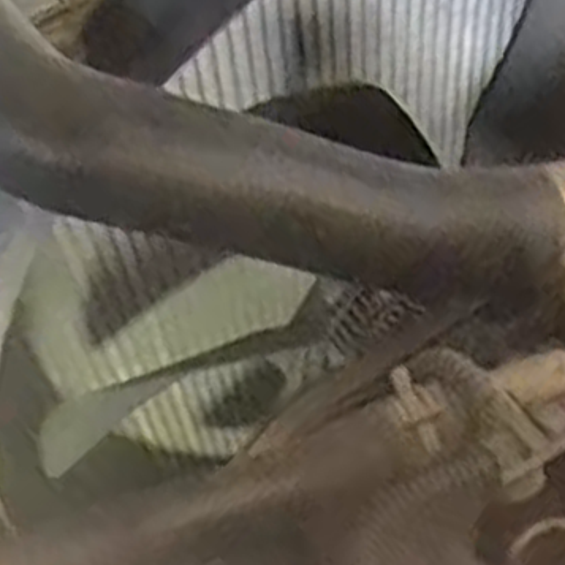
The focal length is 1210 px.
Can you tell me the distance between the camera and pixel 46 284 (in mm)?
641

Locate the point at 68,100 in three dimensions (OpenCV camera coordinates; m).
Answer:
(-0.077, -0.065, 0.452)

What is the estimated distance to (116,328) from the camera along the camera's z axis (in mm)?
711

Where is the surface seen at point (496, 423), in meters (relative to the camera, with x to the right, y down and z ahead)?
(0.064, 0.042, 0.357)

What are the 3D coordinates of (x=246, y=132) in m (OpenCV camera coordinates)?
(-0.012, -0.050, 0.411)

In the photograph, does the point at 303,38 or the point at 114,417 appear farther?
the point at 114,417

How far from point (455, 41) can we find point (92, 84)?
7.53 inches

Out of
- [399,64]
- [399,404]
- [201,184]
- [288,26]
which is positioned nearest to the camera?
[399,404]

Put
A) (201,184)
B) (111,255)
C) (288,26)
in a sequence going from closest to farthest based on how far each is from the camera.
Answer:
1. (201,184)
2. (288,26)
3. (111,255)

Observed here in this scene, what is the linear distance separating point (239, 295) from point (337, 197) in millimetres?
359

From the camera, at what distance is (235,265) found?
74.1 centimetres

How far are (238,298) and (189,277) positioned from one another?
0.155 feet

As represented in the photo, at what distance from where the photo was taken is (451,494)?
0.350 m

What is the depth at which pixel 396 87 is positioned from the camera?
55.5 centimetres

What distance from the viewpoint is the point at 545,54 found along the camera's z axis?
1.941 feet

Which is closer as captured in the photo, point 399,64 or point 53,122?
point 53,122

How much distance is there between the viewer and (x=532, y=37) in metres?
0.580

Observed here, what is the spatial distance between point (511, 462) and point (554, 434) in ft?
0.061

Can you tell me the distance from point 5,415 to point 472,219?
1.252ft

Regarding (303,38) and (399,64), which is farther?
(399,64)

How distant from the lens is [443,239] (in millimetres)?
404

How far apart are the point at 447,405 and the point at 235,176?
10.8cm

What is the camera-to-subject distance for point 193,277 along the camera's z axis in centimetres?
72.2
